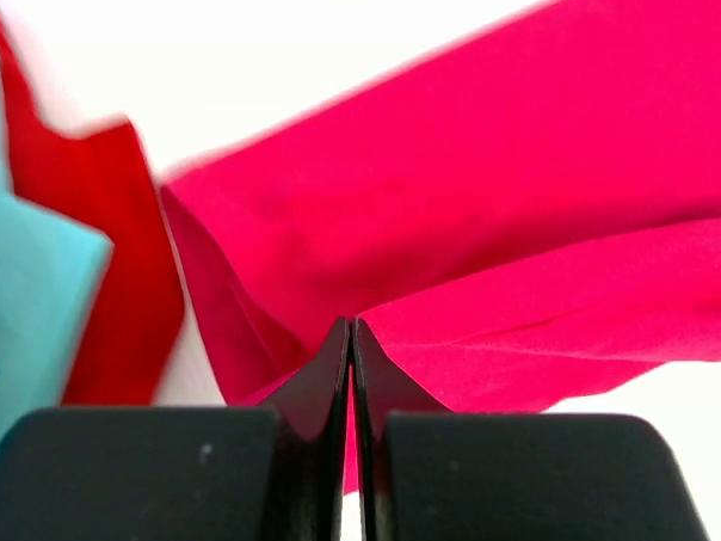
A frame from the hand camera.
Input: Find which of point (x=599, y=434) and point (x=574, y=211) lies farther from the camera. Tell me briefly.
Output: Point (x=574, y=211), I'd say.
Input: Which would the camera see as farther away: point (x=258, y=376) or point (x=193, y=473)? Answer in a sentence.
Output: That would be point (x=258, y=376).
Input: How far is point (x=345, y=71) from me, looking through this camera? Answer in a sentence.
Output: It's roughly 22.5 cm from the lens.
